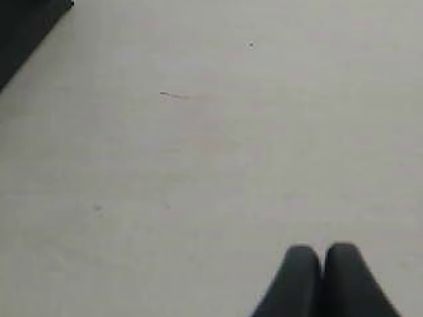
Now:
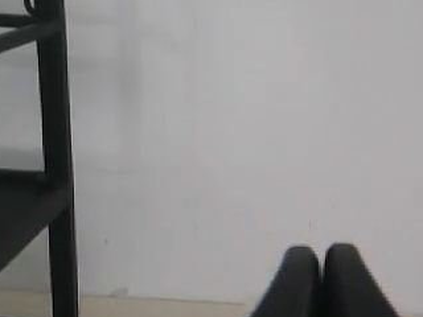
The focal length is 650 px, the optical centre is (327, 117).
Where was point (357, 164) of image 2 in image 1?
out of view
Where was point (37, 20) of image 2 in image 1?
out of view
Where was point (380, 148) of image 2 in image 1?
out of view
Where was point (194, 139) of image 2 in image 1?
out of view
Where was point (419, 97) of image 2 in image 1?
out of view
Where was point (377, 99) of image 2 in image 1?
out of view
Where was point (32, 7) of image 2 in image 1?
out of view
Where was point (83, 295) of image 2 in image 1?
out of view
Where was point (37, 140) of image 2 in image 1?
out of view
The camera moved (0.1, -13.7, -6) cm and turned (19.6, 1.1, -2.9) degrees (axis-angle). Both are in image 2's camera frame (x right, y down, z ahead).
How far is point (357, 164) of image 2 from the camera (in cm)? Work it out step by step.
Same point in image 1: out of view, so can't triangulate
Estimated depth ≈ 69.2 cm
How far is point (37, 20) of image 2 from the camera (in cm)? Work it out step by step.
Same point in image 1: out of view, so can't triangulate
Estimated depth ≈ 53.0 cm
